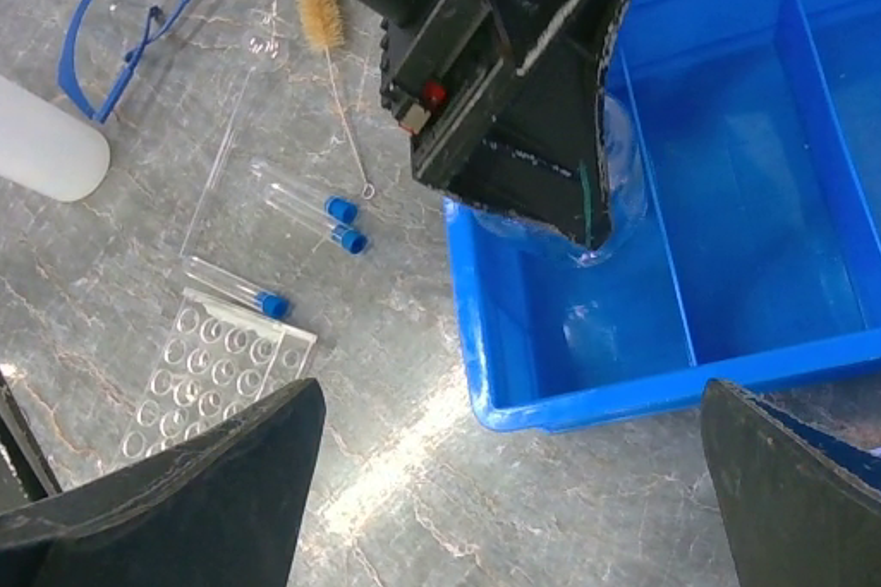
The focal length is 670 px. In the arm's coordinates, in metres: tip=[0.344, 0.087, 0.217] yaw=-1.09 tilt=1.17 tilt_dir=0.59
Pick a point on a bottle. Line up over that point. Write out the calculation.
Bottle: pixel (28, 141)
Where the gripper would land: (614, 460)
Gap right in the image: about -0.363 m
Gap up in the image: about 0.208 m
Image right, in the arm's axes = (cos(yaw), sin(yaw)) = (cos(-1.09), sin(-1.09)) = (0.462, -0.887)
Image up, in the arm's axes = (-sin(yaw), cos(yaw)) = (0.887, 0.462)
Move = gap right * image right + gap up * image up = -0.363 * (0.462, -0.887) + 0.208 * (0.887, 0.462) = (0.017, 0.418) m
Target = tip + move = (0.344, 0.087) + (0.017, 0.418) = (0.361, 0.505) m
Distance to move = sqrt(0.017^2 + 0.418^2) = 0.418 m
Lined up before the move (within 0.02 m)? 0.418 >= 0.02, so no
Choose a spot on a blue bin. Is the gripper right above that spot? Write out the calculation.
Blue bin: pixel (840, 72)
Where the gripper would land: (614, 460)
Gap right in the image: about 0.130 m
Gap up in the image: about 0.195 m
Image right, in the arm's axes = (cos(yaw), sin(yaw)) = (cos(-1.09), sin(-1.09)) = (0.462, -0.887)
Image up, in the arm's axes = (-sin(yaw), cos(yaw)) = (0.887, 0.462)
Move = gap right * image right + gap up * image up = 0.130 * (0.462, -0.887) + 0.195 * (0.887, 0.462) = (0.233, -0.025) m
Target = tip + move = (0.344, 0.087) + (0.233, -0.025) = (0.577, 0.062) m
Distance to move = sqrt(0.233^2 + (-0.025)^2) = 0.234 m
Lined up (within 0.02 m)? 0.234 >= 0.02, so no
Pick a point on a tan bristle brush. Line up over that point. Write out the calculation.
Tan bristle brush: pixel (318, 0)
Where the gripper would land: (614, 460)
Gap right in the image: about -0.178 m
Gap up in the image: about 0.300 m
Image right, in the arm's axes = (cos(yaw), sin(yaw)) = (cos(-1.09), sin(-1.09)) = (0.462, -0.887)
Image up, in the arm's axes = (-sin(yaw), cos(yaw)) = (0.887, 0.462)
Move = gap right * image right + gap up * image up = -0.178 * (0.462, -0.887) + 0.300 * (0.887, 0.462) = (0.184, 0.296) m
Target = tip + move = (0.344, 0.087) + (0.184, 0.296) = (0.528, 0.383) m
Distance to move = sqrt(0.184^2 + 0.296^2) = 0.349 m
Lined up before the move (within 0.02 m)? 0.349 >= 0.02, so no
